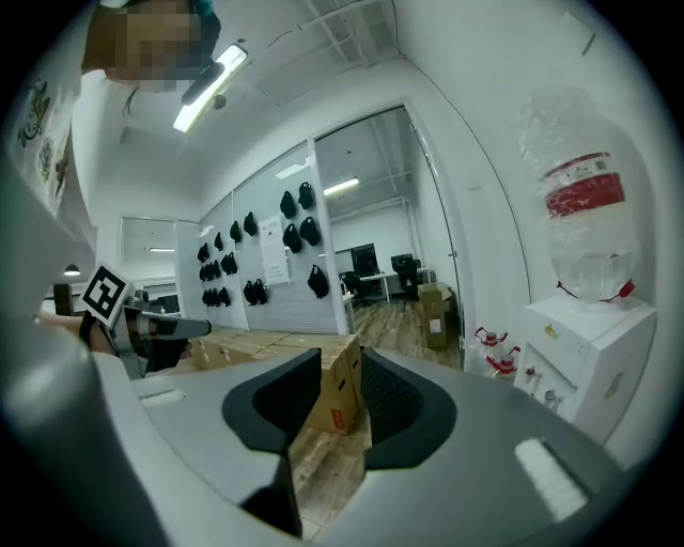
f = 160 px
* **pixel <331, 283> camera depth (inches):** 49.9
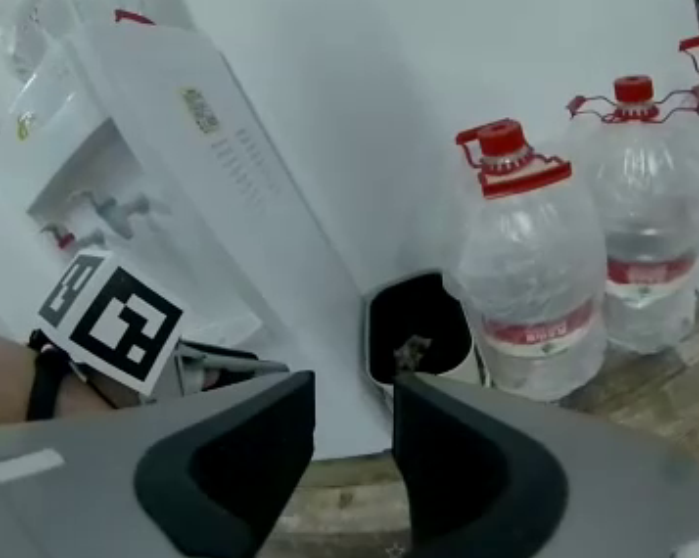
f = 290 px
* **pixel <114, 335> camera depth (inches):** 5.8
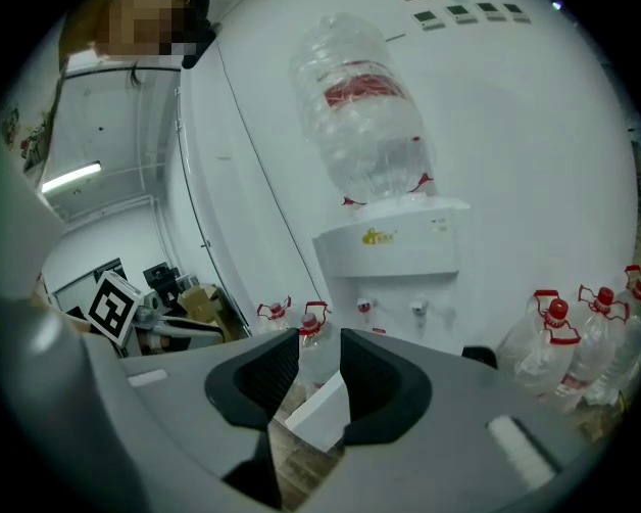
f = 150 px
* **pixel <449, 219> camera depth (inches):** 7.0
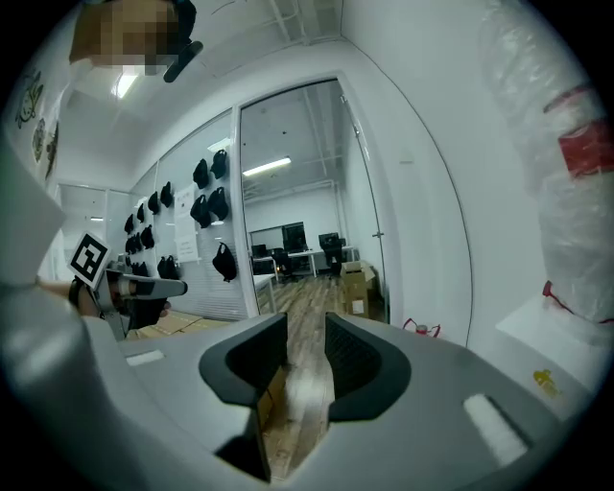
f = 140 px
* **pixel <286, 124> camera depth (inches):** 102.2
